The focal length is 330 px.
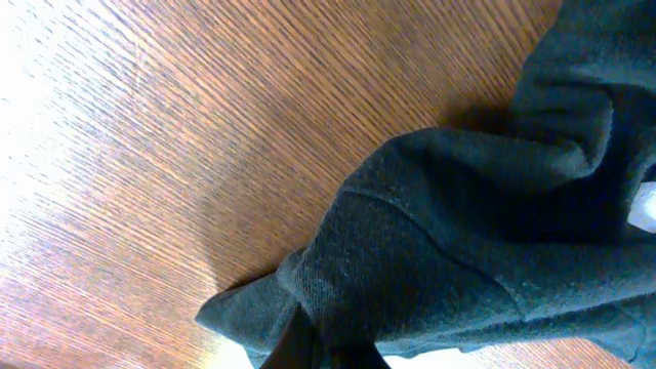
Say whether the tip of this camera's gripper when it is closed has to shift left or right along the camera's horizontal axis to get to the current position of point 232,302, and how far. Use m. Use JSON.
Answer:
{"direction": "left", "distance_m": 0.045}

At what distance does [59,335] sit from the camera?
0.17 meters

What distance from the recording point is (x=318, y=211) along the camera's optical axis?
143 millimetres

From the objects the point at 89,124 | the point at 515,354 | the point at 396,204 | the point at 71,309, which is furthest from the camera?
the point at 515,354

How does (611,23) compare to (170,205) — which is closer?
(611,23)

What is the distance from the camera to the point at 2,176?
127 millimetres

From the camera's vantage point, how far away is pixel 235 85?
0.12 meters

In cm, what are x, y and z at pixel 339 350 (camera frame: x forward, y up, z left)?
(6.0, -3.0, -0.2)

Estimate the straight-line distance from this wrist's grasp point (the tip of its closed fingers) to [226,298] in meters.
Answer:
0.08

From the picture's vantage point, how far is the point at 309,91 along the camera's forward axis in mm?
119

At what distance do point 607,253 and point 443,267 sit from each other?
0.07 metres

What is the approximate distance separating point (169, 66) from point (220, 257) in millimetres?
84

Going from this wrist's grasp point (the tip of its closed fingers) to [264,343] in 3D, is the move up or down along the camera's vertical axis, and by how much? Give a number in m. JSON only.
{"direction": "down", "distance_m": 0.034}

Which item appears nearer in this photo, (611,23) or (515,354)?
(611,23)

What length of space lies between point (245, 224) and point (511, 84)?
119mm

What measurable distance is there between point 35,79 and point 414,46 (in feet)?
0.42

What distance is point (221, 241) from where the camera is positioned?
5.82 inches

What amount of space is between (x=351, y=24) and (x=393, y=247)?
7.3 cm

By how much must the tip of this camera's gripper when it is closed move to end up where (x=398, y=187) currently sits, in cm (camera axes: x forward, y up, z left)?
(0.6, 3.3, -2.2)

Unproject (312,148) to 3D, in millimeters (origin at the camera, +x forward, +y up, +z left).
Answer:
(129, 14, 7)

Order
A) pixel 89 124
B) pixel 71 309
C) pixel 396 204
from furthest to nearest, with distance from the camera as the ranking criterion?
pixel 71 309 → pixel 89 124 → pixel 396 204

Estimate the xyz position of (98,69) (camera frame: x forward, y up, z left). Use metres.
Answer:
(0.110, 0.039, 0.077)

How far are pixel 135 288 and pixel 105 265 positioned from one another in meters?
0.02

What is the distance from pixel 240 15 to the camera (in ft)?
0.35

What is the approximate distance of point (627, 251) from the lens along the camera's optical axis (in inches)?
4.56

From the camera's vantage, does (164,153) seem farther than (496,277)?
Yes

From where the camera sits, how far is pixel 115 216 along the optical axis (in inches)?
5.45
